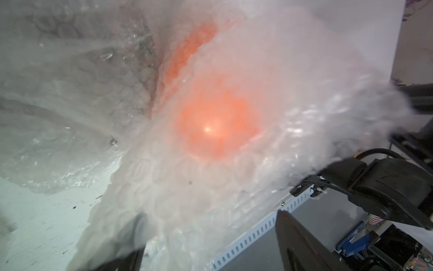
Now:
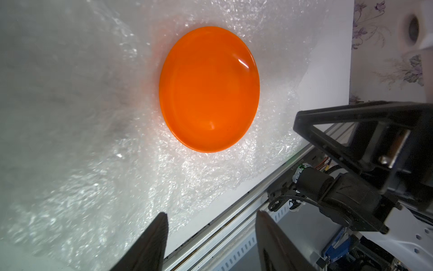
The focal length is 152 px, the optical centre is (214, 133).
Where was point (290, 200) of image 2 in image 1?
[311, 187]
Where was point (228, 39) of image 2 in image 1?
out of view
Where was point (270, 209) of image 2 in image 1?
[291, 193]
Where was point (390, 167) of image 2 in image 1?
out of view
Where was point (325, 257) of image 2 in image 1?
[339, 251]
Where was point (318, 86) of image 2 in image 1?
[358, 60]
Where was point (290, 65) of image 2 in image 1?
[331, 30]
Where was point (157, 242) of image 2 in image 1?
on the gripper
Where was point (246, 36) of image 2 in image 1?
out of view
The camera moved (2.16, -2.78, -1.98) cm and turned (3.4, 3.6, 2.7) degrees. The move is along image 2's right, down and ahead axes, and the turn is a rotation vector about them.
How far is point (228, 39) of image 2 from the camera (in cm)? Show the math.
In image 1: out of view, so can't triangulate
Depth ≈ 20.0 cm
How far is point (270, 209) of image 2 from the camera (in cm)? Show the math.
In image 1: (291, 193)
Lens distortion: small, but non-square pixels can throw off triangulation
Depth ≈ 33.9 cm
